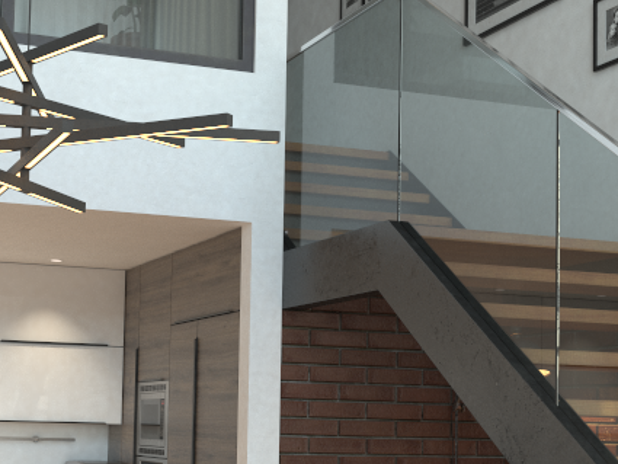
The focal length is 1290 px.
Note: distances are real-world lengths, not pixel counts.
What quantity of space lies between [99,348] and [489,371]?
12.7 ft

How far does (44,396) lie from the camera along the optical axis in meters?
7.55

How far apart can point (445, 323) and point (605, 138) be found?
3.23 ft

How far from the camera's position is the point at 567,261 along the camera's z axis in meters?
4.06

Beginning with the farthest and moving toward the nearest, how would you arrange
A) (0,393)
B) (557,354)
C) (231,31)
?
1. (0,393)
2. (231,31)
3. (557,354)

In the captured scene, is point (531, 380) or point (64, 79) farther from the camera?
point (64, 79)

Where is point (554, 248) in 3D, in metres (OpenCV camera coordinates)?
(0.77, 0.05, 4.13)

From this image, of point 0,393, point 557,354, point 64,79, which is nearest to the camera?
point 557,354

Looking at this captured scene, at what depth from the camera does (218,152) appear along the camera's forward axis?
235 inches

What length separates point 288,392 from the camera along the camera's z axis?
5.95 m

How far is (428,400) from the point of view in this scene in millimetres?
6241

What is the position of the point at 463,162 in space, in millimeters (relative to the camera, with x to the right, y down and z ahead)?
(545, -244, 4689)

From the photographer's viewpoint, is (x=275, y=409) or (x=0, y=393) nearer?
(x=275, y=409)

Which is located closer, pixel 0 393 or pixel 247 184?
pixel 247 184

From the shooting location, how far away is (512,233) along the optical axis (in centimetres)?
436

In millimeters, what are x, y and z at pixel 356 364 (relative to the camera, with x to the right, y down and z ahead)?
(226, 628, 6112)

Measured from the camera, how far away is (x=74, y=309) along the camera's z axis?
7694mm

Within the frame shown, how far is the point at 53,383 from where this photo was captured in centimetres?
758

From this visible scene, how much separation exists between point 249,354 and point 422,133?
58.1 inches

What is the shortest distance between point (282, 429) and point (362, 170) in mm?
1305

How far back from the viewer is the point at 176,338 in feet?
22.6

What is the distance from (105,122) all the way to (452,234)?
6.51ft

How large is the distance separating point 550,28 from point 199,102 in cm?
173
